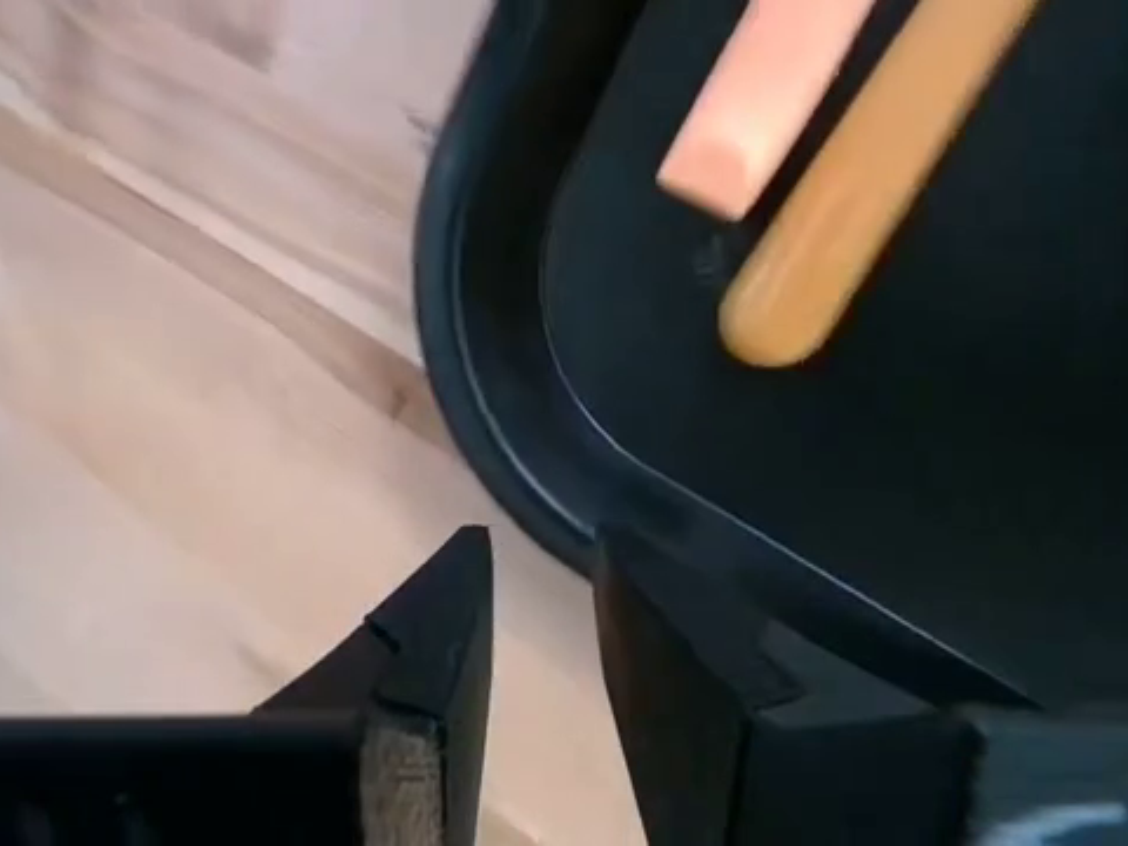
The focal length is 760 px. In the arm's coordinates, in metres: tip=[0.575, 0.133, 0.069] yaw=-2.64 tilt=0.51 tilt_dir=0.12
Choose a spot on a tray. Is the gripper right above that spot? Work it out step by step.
Tray: at (941, 485)
Where the gripper would land: (664, 461)
Offset right in the image ≈ 0.054 m
Offset up in the image ≈ 0.000 m
Image right, in the arm's axes = (cos(yaw), sin(yaw)) = (cos(-2.64), sin(-2.64)) = (-0.877, -0.481)
Image up, in the arm's axes = (-sin(yaw), cos(yaw)) = (0.481, -0.877)
Move = offset right * image right + offset up * image up = 0.054 * (-0.877, -0.481) + 0.000 * (0.481, -0.877) = (-0.047, -0.026) m
New position = tip + move = (0.575, 0.133) + (-0.047, -0.026) = (0.528, 0.107) m
Length of the move = sqrt((-0.047)^2 + (-0.026)^2) = 0.054 m
Lined up (within 0.02 m)? 0.054 >= 0.02, so no
